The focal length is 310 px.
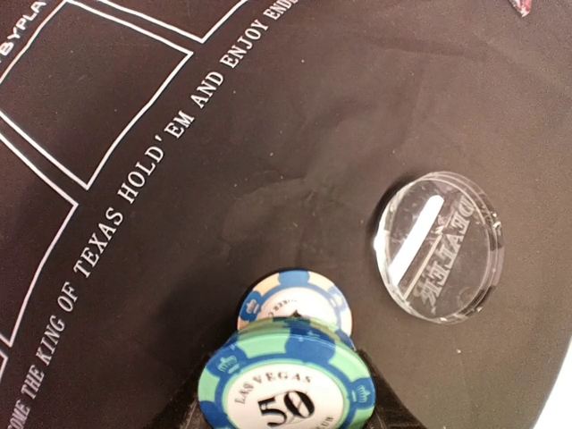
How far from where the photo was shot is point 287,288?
10.0 centimetres

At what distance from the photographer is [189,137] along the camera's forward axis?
0.107 meters

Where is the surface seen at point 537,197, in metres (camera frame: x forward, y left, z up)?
(0.126, -0.138, 0.007)

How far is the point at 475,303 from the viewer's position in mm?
105

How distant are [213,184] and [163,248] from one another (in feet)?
0.093

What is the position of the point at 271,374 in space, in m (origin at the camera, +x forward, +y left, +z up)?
(0.055, 0.002, -0.032)

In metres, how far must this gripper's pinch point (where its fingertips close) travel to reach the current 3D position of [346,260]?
0.043

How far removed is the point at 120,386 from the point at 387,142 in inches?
5.53

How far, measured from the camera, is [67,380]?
0.084m

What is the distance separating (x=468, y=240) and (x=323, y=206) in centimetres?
6.3

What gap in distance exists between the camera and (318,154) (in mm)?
112

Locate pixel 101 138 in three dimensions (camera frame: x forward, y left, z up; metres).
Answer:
(0.102, 0.071, 0.028)

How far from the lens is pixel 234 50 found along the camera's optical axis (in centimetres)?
11.6

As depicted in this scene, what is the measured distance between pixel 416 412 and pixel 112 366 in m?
0.121

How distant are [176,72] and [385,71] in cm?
9.1

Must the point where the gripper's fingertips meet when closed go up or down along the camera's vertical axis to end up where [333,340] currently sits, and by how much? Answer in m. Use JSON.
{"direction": "up", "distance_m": 0.025}

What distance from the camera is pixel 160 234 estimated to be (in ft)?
0.328

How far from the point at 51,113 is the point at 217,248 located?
95 millimetres

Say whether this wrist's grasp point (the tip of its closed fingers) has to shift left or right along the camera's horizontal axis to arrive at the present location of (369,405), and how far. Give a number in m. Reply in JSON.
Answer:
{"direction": "right", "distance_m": 0.019}

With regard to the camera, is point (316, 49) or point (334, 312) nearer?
point (334, 312)

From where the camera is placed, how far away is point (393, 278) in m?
0.104

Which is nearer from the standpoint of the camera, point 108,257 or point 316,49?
point 108,257

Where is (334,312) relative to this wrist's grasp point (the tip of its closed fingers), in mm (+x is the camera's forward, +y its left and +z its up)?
(7, -17, 17)

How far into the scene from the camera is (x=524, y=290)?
0.116 meters
